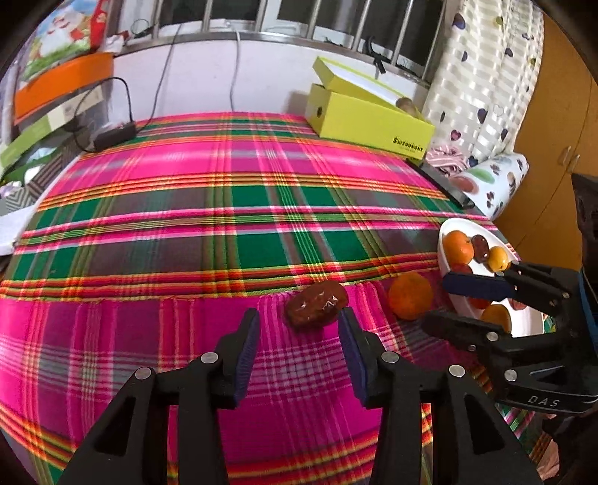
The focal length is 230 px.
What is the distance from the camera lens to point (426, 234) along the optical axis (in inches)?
9.54

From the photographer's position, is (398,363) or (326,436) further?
(326,436)

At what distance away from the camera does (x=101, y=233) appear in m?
0.156

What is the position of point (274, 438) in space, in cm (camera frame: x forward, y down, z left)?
(9.3, 9.8, 1.2)

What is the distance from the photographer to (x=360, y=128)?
1.288 ft

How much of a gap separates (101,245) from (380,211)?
0.292m

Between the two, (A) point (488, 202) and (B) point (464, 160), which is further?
(B) point (464, 160)

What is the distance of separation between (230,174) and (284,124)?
254 mm

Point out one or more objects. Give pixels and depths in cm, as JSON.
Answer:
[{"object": "dark brown fruit", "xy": [316, 303], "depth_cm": 13.3}]

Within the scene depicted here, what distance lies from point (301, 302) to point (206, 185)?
0.172 metres

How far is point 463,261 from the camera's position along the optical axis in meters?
0.184

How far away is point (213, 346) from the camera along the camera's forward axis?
12.2 centimetres

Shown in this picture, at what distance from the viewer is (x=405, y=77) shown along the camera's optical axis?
520 mm

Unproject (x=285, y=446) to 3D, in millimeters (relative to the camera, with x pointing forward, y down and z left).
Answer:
(90, 102, 7)

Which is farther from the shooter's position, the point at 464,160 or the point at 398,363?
the point at 464,160

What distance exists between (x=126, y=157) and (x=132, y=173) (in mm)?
71

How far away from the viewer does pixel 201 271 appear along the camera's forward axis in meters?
0.155

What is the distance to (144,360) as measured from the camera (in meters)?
0.104
